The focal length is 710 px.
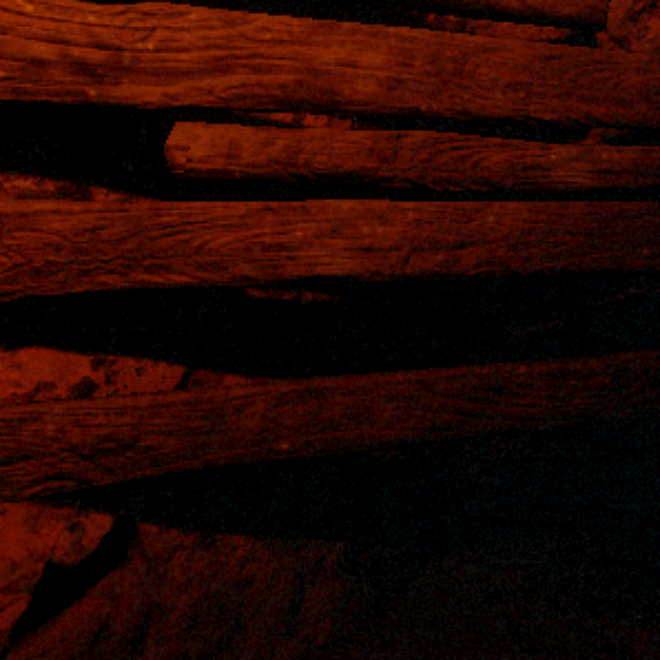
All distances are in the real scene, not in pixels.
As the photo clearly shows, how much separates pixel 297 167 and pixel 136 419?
2.71 ft

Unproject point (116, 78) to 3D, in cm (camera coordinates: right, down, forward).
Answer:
(-54, -63, 174)

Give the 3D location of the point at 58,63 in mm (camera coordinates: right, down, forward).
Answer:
(-660, -654, 1681)

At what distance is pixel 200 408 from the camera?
199 cm

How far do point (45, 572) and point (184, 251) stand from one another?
0.93 metres

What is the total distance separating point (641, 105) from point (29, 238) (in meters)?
1.95

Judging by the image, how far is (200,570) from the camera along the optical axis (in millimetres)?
2319

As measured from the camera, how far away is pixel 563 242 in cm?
234

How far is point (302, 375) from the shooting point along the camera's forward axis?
255cm

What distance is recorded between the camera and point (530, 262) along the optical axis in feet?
7.58

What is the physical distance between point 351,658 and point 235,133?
72.2 inches

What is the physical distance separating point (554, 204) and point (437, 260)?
1.51 ft

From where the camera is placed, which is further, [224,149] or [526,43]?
[526,43]

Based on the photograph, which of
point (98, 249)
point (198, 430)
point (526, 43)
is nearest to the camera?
point (98, 249)

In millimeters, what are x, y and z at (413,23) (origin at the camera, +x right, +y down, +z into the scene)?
(284, -1059, 2387)

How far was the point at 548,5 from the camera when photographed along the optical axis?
6.94ft

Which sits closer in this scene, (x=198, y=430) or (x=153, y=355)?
(x=198, y=430)

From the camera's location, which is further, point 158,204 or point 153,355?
point 153,355

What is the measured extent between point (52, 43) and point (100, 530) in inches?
51.7

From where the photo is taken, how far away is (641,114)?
2.35 metres

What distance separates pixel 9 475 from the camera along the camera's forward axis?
184 cm

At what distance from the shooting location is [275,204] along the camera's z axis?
6.43 ft

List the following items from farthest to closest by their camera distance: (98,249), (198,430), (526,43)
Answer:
(526,43)
(198,430)
(98,249)
